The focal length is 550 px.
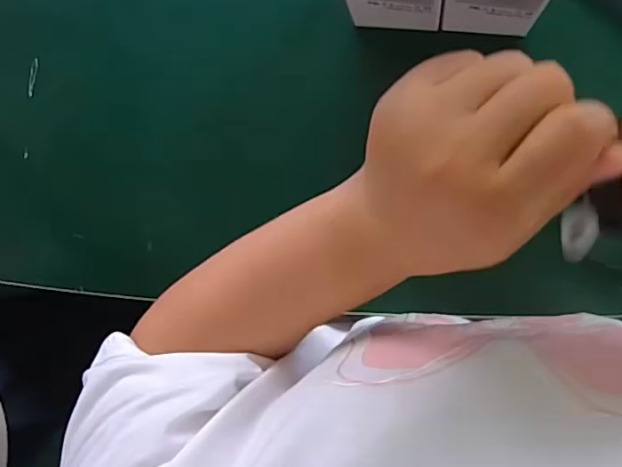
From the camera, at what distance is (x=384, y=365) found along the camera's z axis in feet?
0.810

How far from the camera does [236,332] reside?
298mm

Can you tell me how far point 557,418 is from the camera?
0.204m

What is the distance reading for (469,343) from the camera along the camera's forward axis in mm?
254

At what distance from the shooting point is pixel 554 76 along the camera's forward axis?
0.169 m

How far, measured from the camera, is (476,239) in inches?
7.67

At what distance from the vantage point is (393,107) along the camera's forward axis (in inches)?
7.94
